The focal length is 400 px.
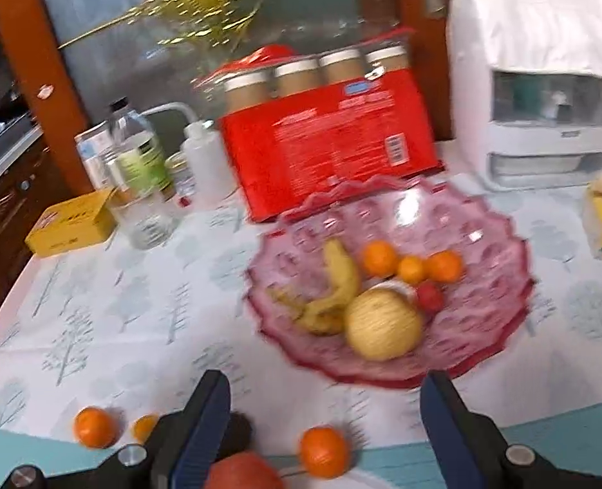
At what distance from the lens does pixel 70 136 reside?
673mm

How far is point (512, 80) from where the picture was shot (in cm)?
39.5

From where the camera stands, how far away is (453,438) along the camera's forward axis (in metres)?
0.08

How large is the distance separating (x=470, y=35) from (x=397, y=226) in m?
0.25

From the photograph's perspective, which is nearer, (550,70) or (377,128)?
(550,70)

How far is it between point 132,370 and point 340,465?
10.33 inches

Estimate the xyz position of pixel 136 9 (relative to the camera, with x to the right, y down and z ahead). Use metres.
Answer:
(-0.283, -0.403, 0.541)

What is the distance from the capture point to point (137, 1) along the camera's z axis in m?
0.53

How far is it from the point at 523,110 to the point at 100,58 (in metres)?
0.69

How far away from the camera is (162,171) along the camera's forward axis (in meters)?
0.63

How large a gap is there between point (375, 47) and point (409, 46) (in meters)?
0.05

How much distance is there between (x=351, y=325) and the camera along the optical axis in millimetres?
328

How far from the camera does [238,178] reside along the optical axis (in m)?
0.52

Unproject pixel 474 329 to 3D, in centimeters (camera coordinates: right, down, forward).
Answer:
(15.4, 7.4, 32.1)

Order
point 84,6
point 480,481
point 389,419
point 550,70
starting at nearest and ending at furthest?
1. point 480,481
2. point 389,419
3. point 550,70
4. point 84,6

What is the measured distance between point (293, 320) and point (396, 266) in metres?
0.14

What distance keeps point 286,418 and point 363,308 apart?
0.400 feet

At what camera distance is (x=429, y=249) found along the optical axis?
429 mm

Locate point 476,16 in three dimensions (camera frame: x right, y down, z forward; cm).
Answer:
(18.8, -25.9, 35.3)

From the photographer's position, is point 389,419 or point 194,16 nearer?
point 389,419

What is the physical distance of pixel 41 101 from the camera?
61.8 cm

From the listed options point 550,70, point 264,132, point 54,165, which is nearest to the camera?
point 550,70

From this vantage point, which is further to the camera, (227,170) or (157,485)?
(227,170)
